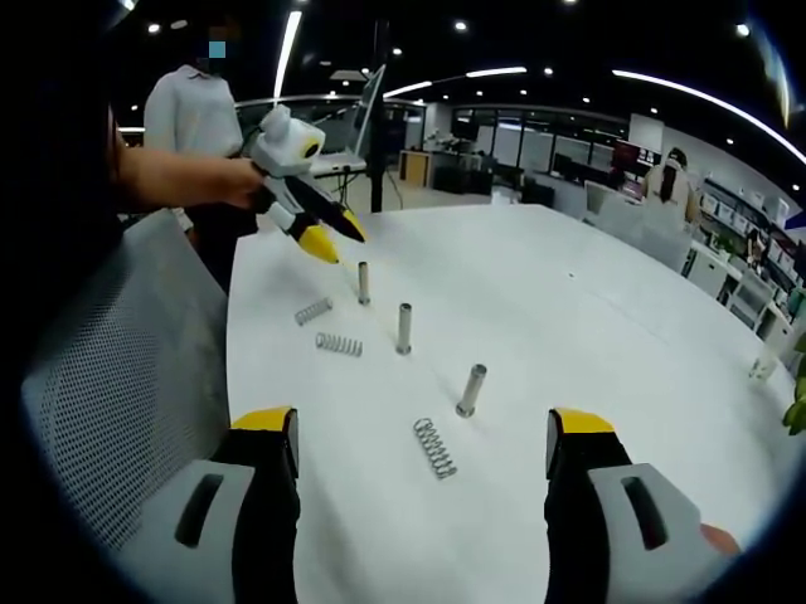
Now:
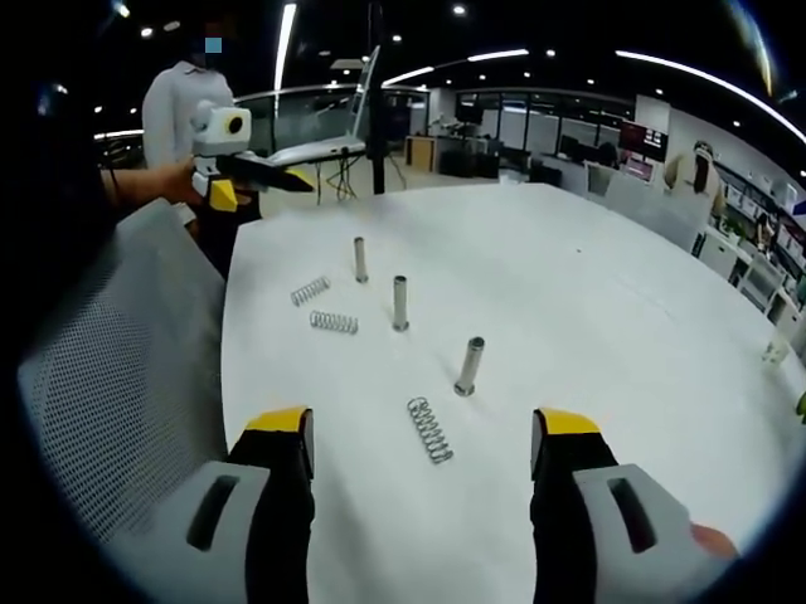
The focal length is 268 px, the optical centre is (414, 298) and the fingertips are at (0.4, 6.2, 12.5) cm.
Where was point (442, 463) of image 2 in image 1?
[446, 479]
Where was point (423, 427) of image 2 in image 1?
[429, 445]
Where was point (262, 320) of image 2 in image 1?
[267, 339]
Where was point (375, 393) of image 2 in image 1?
[382, 414]
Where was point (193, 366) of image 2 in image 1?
[200, 387]
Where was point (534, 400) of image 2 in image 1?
[535, 416]
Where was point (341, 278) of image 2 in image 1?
[344, 299]
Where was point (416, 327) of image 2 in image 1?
[418, 350]
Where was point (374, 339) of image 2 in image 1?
[378, 361]
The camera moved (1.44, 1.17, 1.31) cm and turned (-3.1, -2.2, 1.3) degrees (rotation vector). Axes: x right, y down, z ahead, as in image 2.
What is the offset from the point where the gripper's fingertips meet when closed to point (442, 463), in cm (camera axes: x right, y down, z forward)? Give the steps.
Same point in image 1: (446, 479)
Lens distortion: too large to triangulate
Depth ≈ 15.7 cm
Right of the camera ≈ 1.9 cm
Down from the camera ≈ 11.3 cm
From the fingertips = (right, down, depth) - fingertips = (1.9, 11.3, 15.7) - (0.4, 6.2, 12.5) = (1.5, 5.1, 3.2) cm
Between the fingers? no
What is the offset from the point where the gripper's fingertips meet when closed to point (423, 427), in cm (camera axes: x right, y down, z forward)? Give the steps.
Same point in image 1: (429, 445)
Lens distortion: significant, but it mostly cancels in the depth
With the camera's turn undone = (429, 445) rotated by (3.1, 2.2, -1.3) degrees = (442, 427)
Disparity in x = 442 - 423 = 19 px
Pixels from centre = 442 - 414 = 28 px
Depth = (focal length × move right - pixels from centre × move ahead) / disparity = (268 × 1.44 - 28 × 1.31) / 19 = (385.92 - 36.68) / 19 = 349.24 / 19 = 18.4 cm
Right of the camera ≈ 0.7 cm
Down from the camera ≈ 9.6 cm
From the fingertips = (right, down, depth) - fingertips = (0.7, 9.6, 18.4) - (0.4, 6.2, 12.5) = (0.3, 3.4, 5.9) cm
Between the fingers? no
